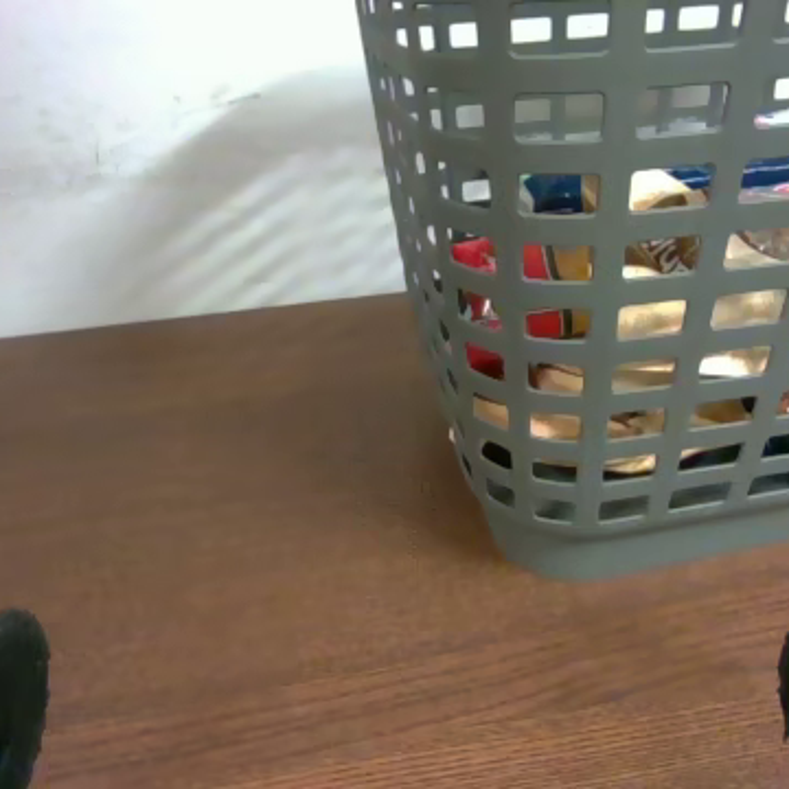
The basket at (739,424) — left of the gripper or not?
no

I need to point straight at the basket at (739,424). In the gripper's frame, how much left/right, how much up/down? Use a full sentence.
The sideways and vertical offset from the gripper's axis to the basket at (739,424) is 4.8 inches right and 2.6 inches down.

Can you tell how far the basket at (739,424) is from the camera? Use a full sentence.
The camera is separated from the basket at (739,424) by 11.4 inches.

